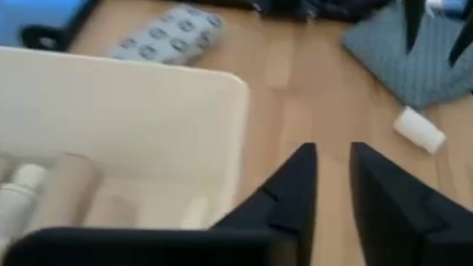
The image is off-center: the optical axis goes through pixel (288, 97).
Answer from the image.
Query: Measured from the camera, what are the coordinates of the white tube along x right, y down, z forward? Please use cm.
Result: (-31.6, 12.5, 39.0)
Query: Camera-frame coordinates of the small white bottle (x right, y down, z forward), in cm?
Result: (19.7, 4.9, 53.7)
